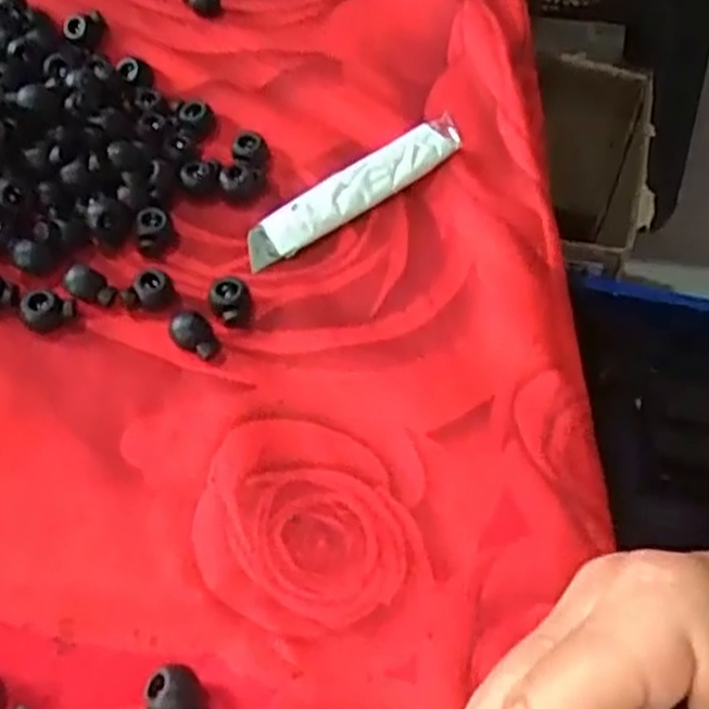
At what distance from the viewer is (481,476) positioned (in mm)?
292

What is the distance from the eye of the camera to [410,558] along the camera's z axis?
0.905 ft

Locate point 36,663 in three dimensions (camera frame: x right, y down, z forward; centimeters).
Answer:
(-9.3, 9.1, 26.1)

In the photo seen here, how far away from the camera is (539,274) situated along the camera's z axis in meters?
0.345

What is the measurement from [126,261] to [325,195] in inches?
3.25

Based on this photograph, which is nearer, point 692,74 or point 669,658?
point 669,658

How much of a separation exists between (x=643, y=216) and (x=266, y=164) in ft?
1.369

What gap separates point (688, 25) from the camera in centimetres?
88.7

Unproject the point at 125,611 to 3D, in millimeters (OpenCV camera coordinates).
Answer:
(-69, 77, 267)

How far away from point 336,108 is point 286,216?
7.4cm

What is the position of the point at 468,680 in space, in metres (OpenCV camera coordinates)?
(0.034, 0.096, 0.261)

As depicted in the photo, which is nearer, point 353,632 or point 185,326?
point 353,632

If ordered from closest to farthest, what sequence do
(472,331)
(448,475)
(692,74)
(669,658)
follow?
1. (669,658)
2. (448,475)
3. (472,331)
4. (692,74)

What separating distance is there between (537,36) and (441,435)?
666 millimetres

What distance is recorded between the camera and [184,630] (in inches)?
10.44

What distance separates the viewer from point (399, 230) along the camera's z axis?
1.136ft

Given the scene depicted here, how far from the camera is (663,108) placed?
1037 millimetres

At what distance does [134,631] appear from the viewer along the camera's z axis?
10.47 inches

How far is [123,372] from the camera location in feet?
1.011

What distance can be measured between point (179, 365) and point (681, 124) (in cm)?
91.3

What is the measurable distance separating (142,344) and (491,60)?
216 millimetres

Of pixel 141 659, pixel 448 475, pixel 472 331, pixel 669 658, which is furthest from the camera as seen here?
pixel 472 331

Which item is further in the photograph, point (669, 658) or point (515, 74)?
point (515, 74)
